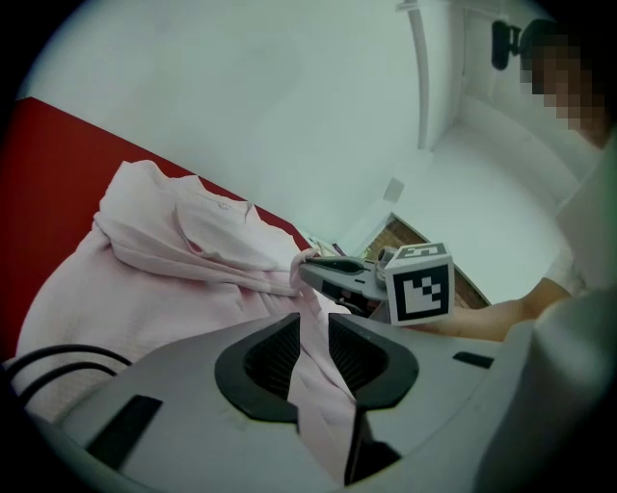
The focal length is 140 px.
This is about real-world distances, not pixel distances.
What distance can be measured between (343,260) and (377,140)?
3.096 feet

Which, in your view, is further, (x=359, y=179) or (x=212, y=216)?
(x=359, y=179)

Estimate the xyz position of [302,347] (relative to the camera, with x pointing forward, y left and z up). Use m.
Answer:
(0.183, 0.015, -0.148)

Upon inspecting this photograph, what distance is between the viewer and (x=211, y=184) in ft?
1.338

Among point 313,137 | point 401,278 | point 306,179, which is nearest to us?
point 401,278

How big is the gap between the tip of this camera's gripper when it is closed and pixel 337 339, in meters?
0.026

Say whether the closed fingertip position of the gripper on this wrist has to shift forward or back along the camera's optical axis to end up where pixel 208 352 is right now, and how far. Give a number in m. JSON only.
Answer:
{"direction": "back", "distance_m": 0.059}

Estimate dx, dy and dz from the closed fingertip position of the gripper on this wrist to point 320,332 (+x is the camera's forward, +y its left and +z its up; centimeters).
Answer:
(12.7, -0.6, -10.5)

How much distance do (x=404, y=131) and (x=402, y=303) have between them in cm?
132.8

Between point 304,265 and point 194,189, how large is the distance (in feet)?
1.017

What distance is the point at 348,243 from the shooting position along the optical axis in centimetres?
142.0

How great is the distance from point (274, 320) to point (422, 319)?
132 millimetres

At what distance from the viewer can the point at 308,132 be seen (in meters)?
0.508

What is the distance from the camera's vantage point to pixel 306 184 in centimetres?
69.7

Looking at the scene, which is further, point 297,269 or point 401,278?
point 297,269

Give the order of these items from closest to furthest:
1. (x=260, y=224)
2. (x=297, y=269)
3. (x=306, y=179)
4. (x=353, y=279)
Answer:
(x=353, y=279), (x=297, y=269), (x=260, y=224), (x=306, y=179)

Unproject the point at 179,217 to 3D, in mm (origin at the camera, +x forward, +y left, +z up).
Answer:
(166, 192, 39)

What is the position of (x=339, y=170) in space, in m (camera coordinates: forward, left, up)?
(0.771, -0.155, 0.419)

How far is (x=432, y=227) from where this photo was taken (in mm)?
1126

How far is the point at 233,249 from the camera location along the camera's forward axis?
0.212 m

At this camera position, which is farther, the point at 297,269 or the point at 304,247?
the point at 304,247

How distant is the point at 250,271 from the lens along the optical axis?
221 millimetres

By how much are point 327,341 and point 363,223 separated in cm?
131.5

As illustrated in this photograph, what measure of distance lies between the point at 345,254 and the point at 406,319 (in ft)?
3.935

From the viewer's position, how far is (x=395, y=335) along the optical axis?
6.2cm

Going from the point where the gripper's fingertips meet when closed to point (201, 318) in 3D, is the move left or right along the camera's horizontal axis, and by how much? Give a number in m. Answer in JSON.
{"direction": "left", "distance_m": 0.113}

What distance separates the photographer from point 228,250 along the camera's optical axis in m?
0.199
